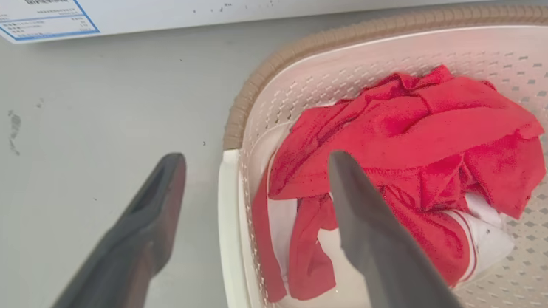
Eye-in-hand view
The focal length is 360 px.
### Next: point 63,120 or point 260,71, which is closer to the camera?
point 260,71

### Next: point 69,12 or point 35,235, which is closer to the camera?
point 69,12

### Give the 3D distance separating point 270,239 and point 260,71. In cm, please. A rough figure will do. Just the number.
16

### Say the depth of point 270,239. In cm, please. A rough figure will do. Just the number.
32

### How far into the scene is point 156,298, counting from the camera? In cm, please. A rough figure will do. Just the number.
32

